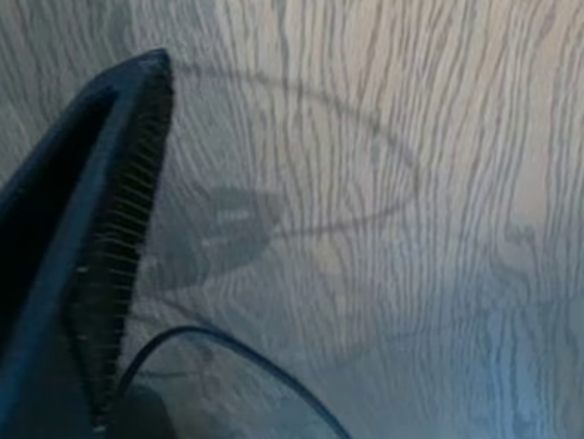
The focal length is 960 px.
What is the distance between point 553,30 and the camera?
41.7 cm

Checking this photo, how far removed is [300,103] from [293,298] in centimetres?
17.0

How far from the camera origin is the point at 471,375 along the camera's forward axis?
27.46 inches

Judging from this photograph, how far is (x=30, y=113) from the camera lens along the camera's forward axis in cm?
42.8

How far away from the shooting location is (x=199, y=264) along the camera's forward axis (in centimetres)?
53.5

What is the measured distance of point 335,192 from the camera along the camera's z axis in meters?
0.497

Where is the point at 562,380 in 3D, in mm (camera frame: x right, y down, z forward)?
(207, 122, 726)

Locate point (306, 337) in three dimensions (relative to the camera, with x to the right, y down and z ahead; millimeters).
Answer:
(11, 73, 619)

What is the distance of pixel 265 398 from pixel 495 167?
273 millimetres

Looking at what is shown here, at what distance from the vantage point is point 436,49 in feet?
1.372

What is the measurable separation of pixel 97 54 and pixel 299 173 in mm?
124

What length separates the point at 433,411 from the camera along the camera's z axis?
29.04 inches

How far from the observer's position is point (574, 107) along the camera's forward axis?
1.517 ft

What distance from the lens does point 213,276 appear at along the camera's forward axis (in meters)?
0.548

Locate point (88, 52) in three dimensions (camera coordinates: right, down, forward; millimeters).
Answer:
(-83, -70, 400)
